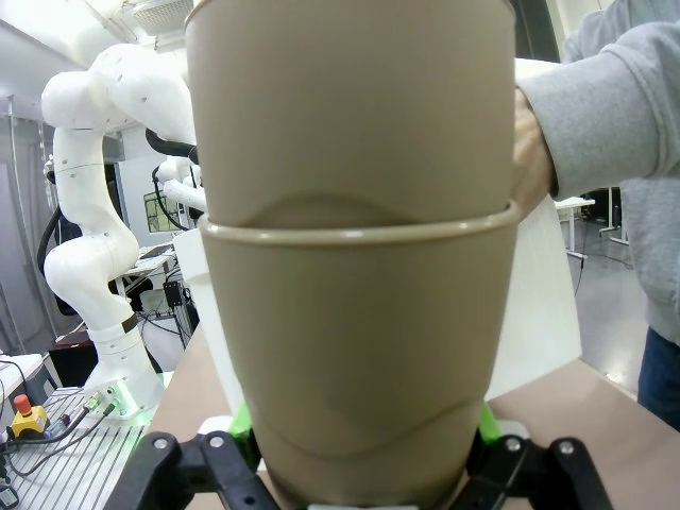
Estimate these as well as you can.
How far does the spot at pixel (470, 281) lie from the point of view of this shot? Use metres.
0.069 m
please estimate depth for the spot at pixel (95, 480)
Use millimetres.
551 mm
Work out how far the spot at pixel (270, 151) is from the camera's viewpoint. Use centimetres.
6.3 cm
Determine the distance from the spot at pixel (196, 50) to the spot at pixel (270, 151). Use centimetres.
2.8 cm
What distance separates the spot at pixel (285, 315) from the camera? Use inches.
2.8 in
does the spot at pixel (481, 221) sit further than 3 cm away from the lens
Yep
